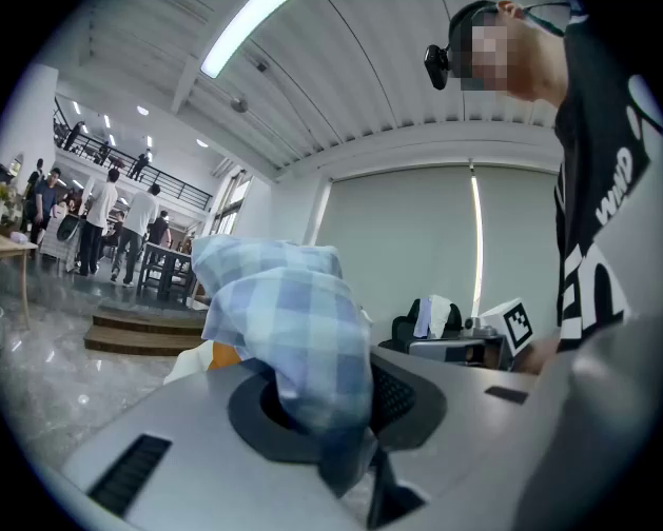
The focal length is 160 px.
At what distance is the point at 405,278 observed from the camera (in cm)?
136.6

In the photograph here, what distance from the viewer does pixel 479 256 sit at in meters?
1.06

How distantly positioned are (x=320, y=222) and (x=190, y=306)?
91.64 inches

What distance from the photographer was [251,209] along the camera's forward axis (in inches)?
117.35

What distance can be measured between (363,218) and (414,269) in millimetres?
803

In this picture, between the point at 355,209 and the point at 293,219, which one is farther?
the point at 293,219

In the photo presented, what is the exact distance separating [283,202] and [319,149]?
3.250ft

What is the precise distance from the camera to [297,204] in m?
2.15

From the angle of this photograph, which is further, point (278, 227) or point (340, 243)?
point (278, 227)

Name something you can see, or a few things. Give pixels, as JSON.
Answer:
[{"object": "cloth", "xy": [287, 321]}]

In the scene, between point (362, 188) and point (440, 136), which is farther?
point (362, 188)

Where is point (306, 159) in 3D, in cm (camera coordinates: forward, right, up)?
(216.7, -39.1, 163.9)

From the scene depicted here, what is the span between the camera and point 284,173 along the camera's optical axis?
2420mm

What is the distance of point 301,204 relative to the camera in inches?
82.39

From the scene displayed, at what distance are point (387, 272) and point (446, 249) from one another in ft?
1.91

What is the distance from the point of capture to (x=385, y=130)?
4.832ft

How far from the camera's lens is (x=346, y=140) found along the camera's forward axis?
1744 millimetres

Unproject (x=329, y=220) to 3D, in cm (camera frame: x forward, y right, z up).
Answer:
(200.1, -2.7, 57.9)
